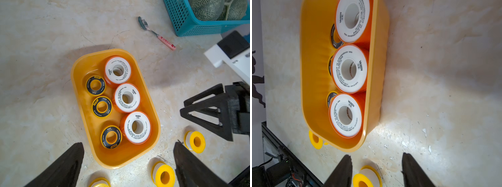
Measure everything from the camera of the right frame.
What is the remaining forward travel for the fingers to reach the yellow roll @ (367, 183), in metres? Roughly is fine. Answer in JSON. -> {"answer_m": 0.06}
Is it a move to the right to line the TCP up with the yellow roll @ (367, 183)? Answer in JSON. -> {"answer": false}
